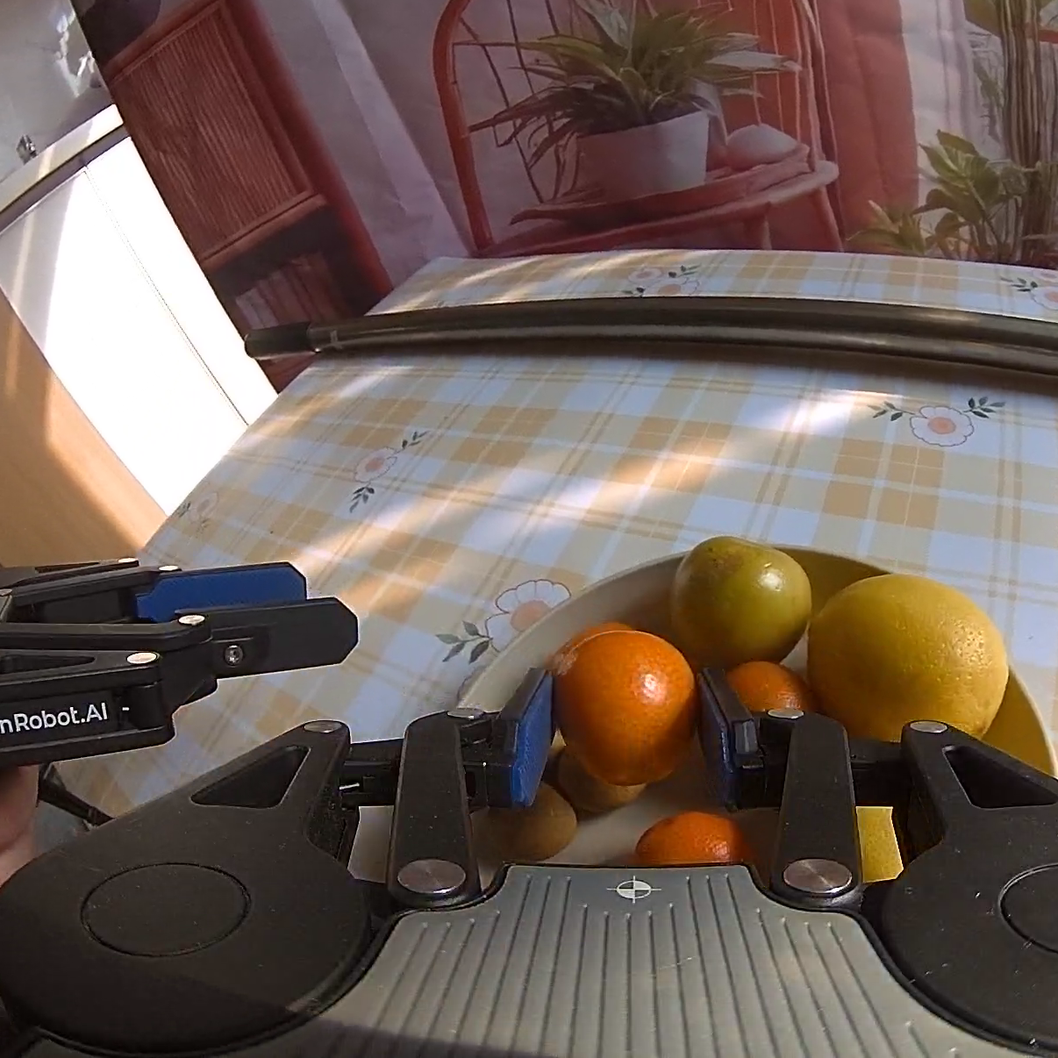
Query: A puck slides from the green fruit at column 741, row 600 horizontally toward the right border of the image. Will it go over the image's central vertical line?
Result: No
Query: Suppose someone stood far beyond both objects, looking straight back toward the camera. Which would be farther from them, the green fruit at column 741, row 600 or the mandarin at column 624, row 699?
Result: The mandarin
Query: For which would a laser rangefinder at the camera measure a shorter light flight time: the mandarin at column 624, row 699 or the green fruit at column 741, row 600?
Result: The mandarin
Query: A gripper sweeps horizontally across the image from the right edge to the left edge. Which does it pass first, the mandarin at column 624, row 699 or the big yellow fruit at column 897, row 647?
Result: The big yellow fruit
Query: Suppose the camera were aimed squarely at the big yellow fruit at column 897, row 647. Which way, right or left, should it pan to center the mandarin at column 624, row 699?
Result: Left
